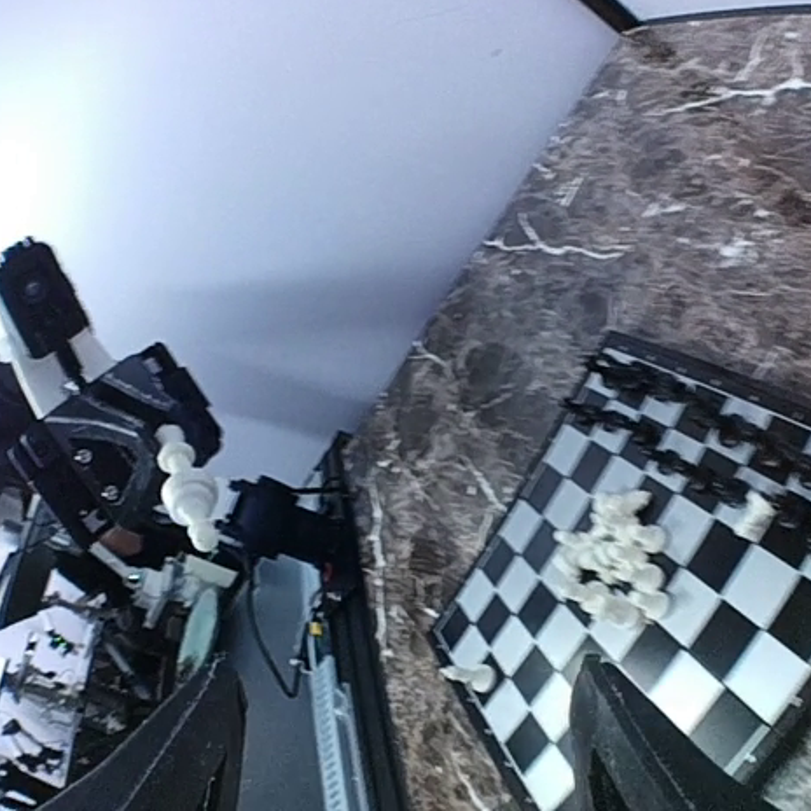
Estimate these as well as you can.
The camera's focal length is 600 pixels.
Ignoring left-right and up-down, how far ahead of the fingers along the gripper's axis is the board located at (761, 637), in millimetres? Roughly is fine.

97

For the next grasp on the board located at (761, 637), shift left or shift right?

right

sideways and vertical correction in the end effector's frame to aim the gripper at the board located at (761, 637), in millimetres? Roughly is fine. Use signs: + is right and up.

[165, -115]

